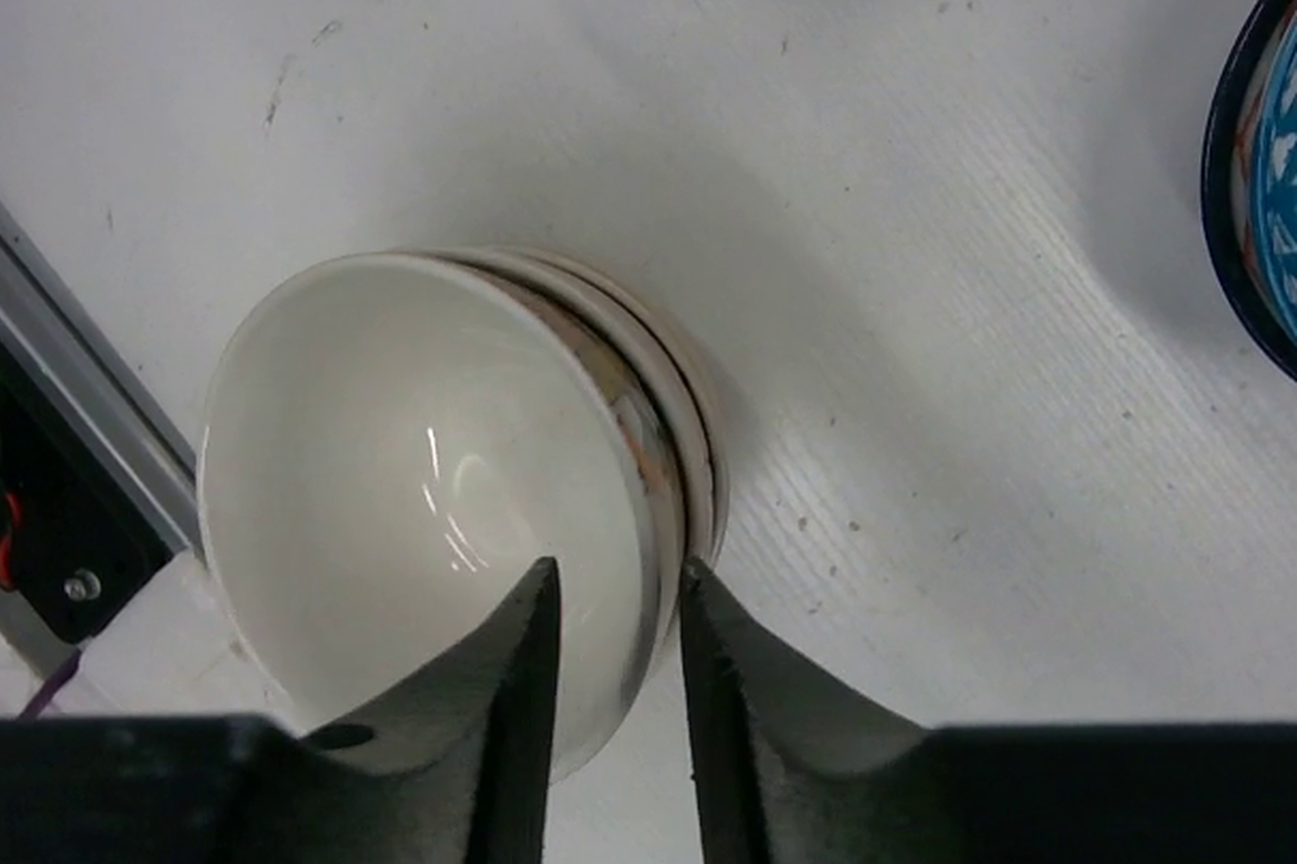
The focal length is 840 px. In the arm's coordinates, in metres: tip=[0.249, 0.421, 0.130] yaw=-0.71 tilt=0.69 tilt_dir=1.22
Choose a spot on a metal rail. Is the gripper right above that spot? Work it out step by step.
Metal rail: pixel (37, 333)
Where the gripper would land: (658, 512)
Gap right in the image: about -0.267 m
Gap up in the image: about 0.022 m
Image right, in the arm's axes = (cos(yaw), sin(yaw)) = (cos(-0.71), sin(-0.71)) = (0.758, -0.652)
Image up, in the arm's axes = (-sin(yaw), cos(yaw)) = (0.652, 0.758)
Move = gap right * image right + gap up * image up = -0.267 * (0.758, -0.652) + 0.022 * (0.652, 0.758) = (-0.188, 0.191) m
Target = tip + move = (0.249, 0.421) + (-0.188, 0.191) = (0.061, 0.612) m
Distance to move = sqrt((-0.188)^2 + 0.191^2) = 0.268 m
Lined up (within 0.02 m)? 0.268 >= 0.02, so no
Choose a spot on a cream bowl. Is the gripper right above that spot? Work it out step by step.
Cream bowl: pixel (402, 504)
Where the gripper would land: (658, 512)
Gap right in the image: about -0.086 m
Gap up in the image: about -0.018 m
Image right, in the arm's axes = (cos(yaw), sin(yaw)) = (cos(-0.71), sin(-0.71)) = (0.758, -0.652)
Image up, in the arm's axes = (-sin(yaw), cos(yaw)) = (0.652, 0.758)
Move = gap right * image right + gap up * image up = -0.086 * (0.758, -0.652) + (-0.018) * (0.652, 0.758) = (-0.077, 0.042) m
Target = tip + move = (0.249, 0.421) + (-0.077, 0.042) = (0.172, 0.463) m
Distance to move = sqrt((-0.077)^2 + 0.042^2) = 0.088 m
Lined up (within 0.02 m)? 0.088 >= 0.02, so no
